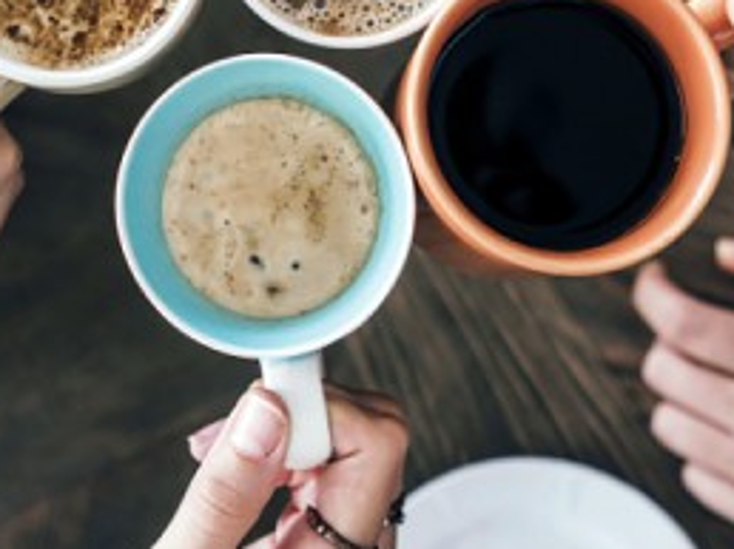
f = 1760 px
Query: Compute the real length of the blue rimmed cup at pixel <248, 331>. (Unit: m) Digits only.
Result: 0.117
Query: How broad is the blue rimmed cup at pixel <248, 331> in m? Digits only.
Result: 0.082
